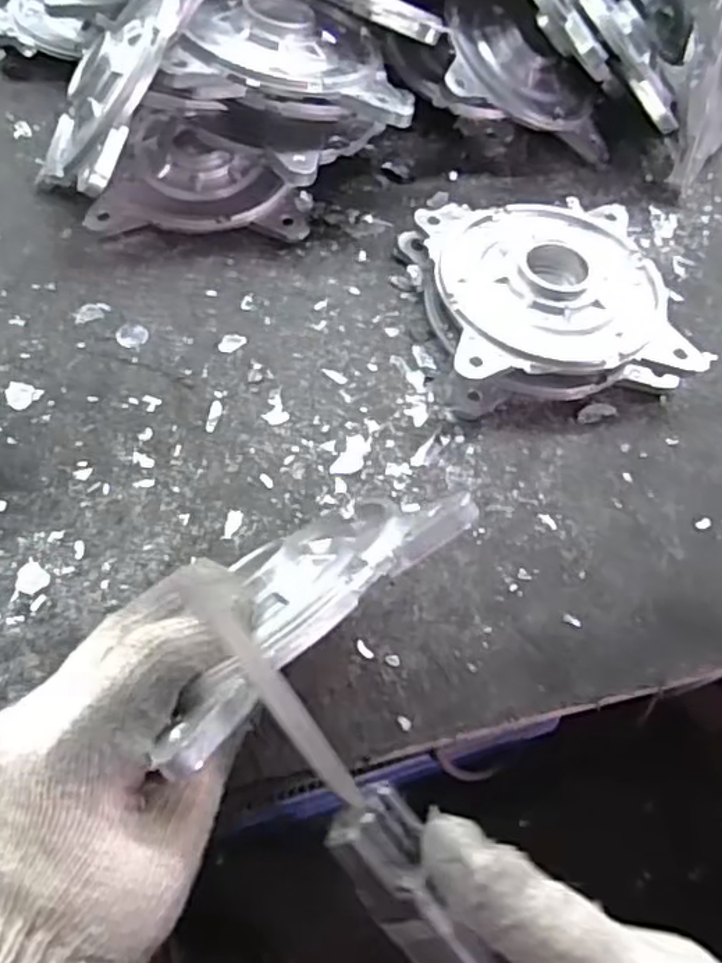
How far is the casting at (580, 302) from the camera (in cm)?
50.3
